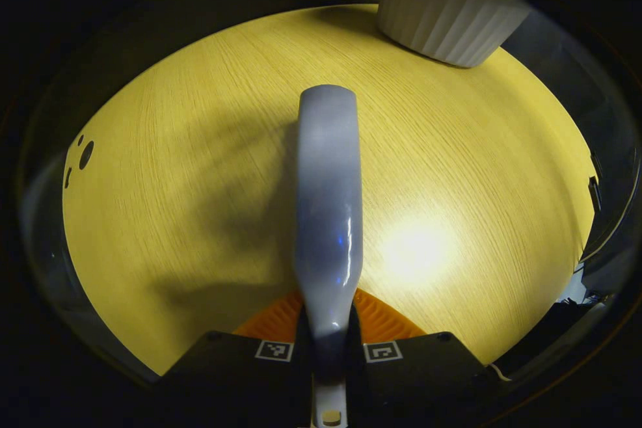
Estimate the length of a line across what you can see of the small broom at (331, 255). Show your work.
Real span ≈ 3.5 cm
Edge pixels: (294, 255), (362, 255)
Apparent span = 362 − 294 = 68 px
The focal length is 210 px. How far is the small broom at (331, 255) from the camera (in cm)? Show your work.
Distance = focal length × real span / apparent span = 210 × 3.5 / 68 = 10.8 cm
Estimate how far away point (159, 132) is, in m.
0.163
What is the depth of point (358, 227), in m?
0.106
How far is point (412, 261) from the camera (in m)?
0.148
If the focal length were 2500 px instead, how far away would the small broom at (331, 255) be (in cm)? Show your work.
Distance = focal length × real span / apparent span = 2500 × 3.5 / 68 = 128.7 cm
